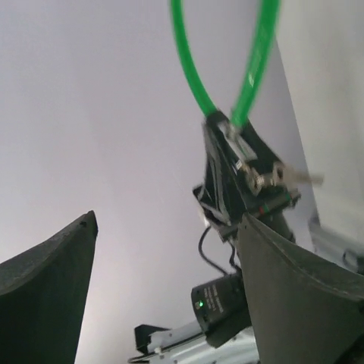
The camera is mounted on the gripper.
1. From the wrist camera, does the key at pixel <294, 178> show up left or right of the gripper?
That's right.
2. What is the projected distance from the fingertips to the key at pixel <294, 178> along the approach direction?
The key at pixel <294, 178> is 95 mm ahead.
